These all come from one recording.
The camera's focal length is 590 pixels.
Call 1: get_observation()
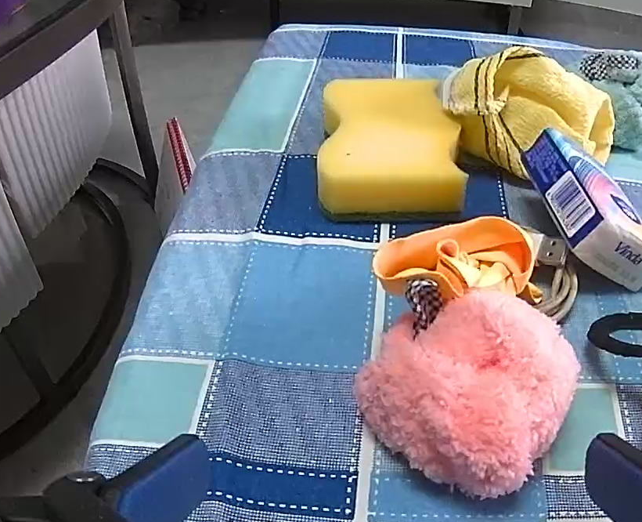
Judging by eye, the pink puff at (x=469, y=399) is 15 cm from the camera.
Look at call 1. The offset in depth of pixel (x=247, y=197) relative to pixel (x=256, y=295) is 5 cm.
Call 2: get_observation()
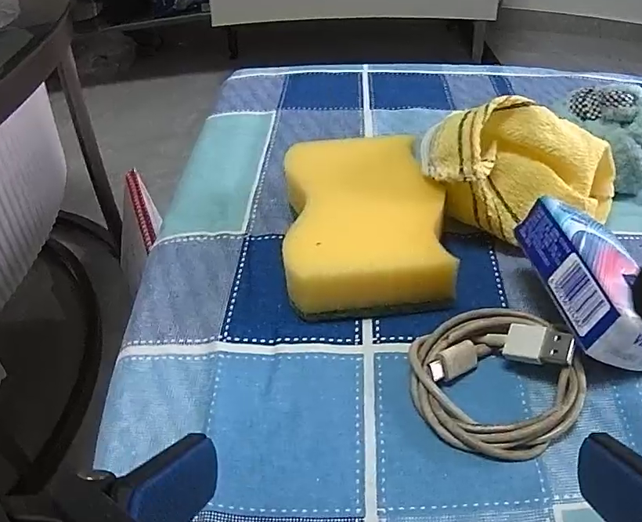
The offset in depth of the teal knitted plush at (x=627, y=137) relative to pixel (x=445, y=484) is 9 cm.
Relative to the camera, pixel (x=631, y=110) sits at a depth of 27 cm.
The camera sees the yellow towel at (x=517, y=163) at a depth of 25 cm.
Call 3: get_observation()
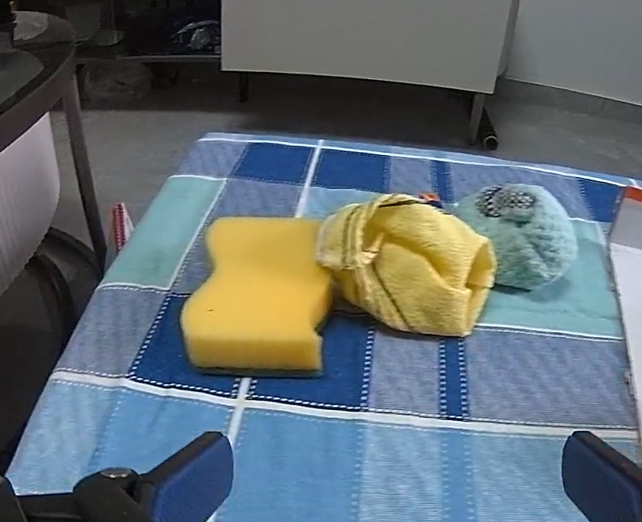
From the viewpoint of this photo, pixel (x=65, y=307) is 81 cm away.
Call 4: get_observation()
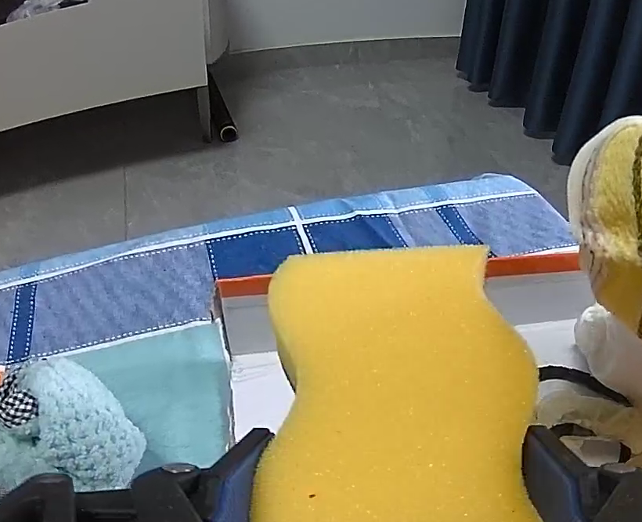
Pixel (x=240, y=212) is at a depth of 105 cm.
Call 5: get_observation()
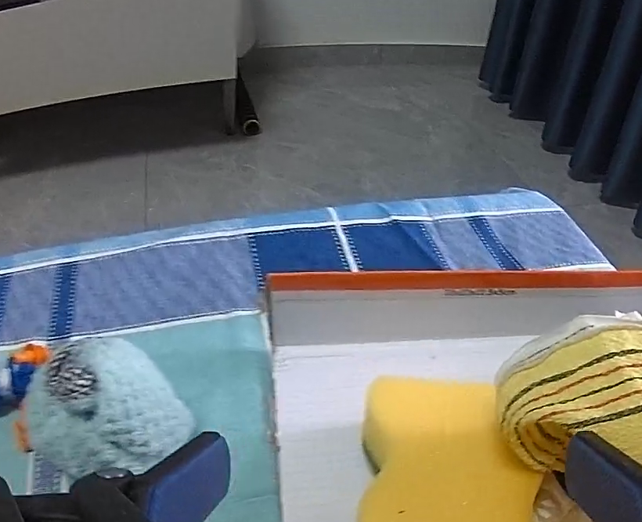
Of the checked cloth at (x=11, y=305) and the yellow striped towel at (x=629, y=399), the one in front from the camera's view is the yellow striped towel.
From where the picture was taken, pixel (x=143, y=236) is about 37 cm away.
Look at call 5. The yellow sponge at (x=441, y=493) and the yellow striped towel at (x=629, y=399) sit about 7 cm from each other.
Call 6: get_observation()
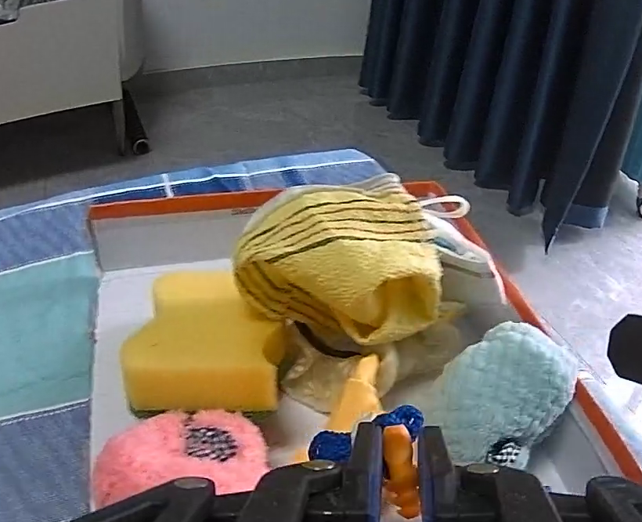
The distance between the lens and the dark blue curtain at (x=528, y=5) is 102 cm.
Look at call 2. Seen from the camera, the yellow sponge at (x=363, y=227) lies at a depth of 24 cm.
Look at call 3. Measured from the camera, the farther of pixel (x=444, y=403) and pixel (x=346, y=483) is pixel (x=444, y=403).
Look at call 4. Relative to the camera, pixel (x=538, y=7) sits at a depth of 120 cm.
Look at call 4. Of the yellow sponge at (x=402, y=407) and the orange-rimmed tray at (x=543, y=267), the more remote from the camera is the orange-rimmed tray.
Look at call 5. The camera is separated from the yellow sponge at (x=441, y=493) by 18 cm.
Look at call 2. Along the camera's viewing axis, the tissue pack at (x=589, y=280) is 19 cm out.
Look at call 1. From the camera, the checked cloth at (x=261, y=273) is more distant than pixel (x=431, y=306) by 6 cm.
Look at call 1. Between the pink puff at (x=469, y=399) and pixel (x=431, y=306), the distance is 3 cm.
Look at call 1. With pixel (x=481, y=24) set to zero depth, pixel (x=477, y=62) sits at -111 cm.
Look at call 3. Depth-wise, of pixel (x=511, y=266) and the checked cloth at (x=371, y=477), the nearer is the checked cloth at (x=371, y=477).
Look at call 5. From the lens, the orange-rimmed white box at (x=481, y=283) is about 29 cm away.
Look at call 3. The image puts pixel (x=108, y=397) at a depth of 26 cm.
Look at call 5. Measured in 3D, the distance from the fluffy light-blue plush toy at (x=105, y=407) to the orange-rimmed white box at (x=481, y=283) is 19 cm.
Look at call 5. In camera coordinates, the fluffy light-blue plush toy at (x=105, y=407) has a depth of 22 cm.
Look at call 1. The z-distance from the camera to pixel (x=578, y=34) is 143 cm.
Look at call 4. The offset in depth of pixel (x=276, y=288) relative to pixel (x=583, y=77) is -88 cm.
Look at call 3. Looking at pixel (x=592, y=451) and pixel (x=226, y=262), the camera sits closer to pixel (x=592, y=451).
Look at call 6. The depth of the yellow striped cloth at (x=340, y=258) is 22 cm.
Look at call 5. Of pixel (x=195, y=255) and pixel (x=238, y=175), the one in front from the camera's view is pixel (x=195, y=255).
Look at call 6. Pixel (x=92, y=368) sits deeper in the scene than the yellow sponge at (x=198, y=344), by 7 cm.
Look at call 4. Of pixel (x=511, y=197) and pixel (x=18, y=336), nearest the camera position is pixel (x=18, y=336).
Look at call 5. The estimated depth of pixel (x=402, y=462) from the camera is 19 cm.
